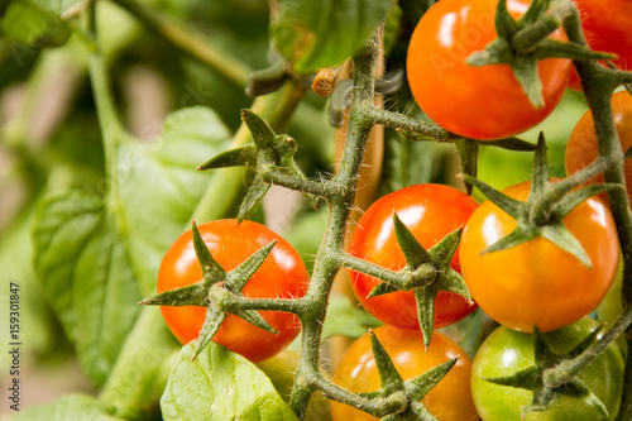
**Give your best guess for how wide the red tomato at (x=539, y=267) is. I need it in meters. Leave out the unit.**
0.031

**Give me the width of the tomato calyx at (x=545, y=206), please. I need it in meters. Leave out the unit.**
0.029

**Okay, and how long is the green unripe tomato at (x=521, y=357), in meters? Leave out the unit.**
0.032

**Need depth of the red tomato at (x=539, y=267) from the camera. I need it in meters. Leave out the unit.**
0.198

